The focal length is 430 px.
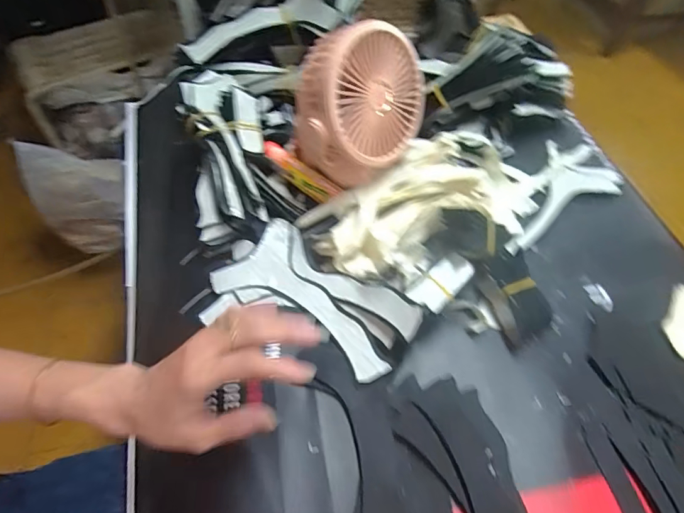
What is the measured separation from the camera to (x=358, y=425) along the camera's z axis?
1.124ft

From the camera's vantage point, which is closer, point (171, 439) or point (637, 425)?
point (171, 439)

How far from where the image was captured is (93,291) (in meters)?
1.122

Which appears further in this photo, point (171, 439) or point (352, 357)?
point (352, 357)

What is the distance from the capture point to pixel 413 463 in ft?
1.082

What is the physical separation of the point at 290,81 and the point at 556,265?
0.362 metres

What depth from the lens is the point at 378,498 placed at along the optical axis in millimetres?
317

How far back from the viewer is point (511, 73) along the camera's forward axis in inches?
18.67

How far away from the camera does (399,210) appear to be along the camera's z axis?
0.440 m

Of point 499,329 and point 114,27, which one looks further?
point 114,27

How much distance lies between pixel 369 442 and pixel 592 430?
0.182 m

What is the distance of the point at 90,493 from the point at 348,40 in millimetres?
502

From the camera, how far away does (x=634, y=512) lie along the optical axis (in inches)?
12.43

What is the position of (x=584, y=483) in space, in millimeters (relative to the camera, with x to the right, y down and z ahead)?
(183, 172, 326)

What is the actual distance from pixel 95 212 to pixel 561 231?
101.9 centimetres

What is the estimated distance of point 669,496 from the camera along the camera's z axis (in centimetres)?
32.1

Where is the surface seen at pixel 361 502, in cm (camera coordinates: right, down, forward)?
(1.4, 18.1, 31.7)

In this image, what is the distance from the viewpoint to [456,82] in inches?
19.30

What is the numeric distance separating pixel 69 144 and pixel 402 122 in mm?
1182

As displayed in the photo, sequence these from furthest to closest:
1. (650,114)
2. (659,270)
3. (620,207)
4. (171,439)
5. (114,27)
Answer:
(650,114) > (114,27) > (620,207) > (659,270) > (171,439)

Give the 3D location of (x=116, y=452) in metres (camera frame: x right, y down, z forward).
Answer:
(-0.251, 0.219, 0.480)

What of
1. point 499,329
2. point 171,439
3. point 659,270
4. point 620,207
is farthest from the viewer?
point 620,207

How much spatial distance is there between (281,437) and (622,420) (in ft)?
0.909
